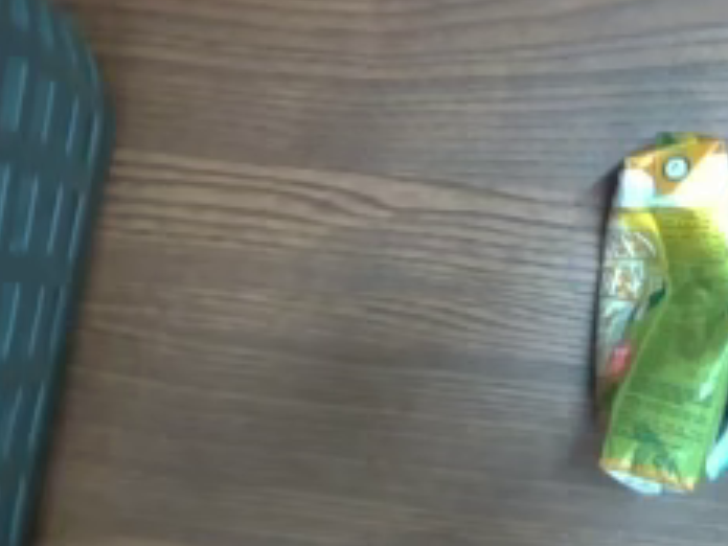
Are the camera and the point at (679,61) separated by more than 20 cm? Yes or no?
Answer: Yes.
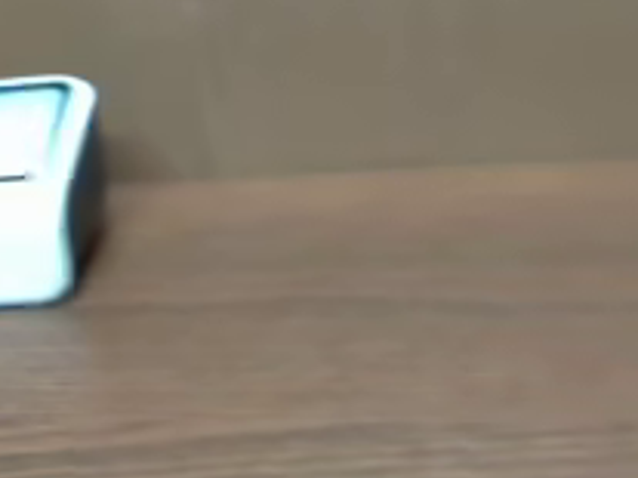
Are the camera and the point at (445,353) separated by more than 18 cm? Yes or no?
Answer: Yes.
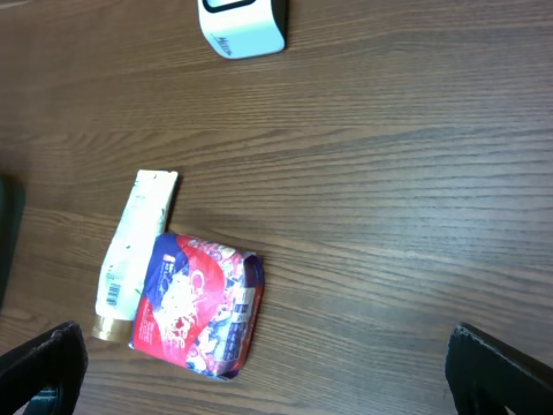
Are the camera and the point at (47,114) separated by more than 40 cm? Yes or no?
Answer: Yes.
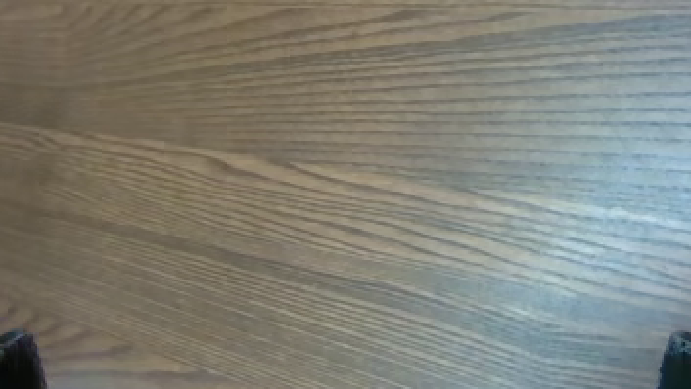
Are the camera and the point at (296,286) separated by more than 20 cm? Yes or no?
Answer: Yes.
